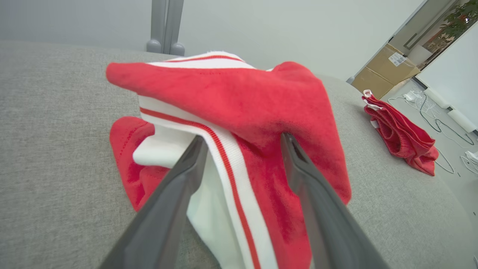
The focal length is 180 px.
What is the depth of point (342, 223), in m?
0.058
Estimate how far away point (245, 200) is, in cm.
10.0
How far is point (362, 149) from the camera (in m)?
0.303
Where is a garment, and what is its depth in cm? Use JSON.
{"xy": [409, 142], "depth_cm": 30.9}
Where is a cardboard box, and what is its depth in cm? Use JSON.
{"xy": [382, 75], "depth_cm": 105.7}
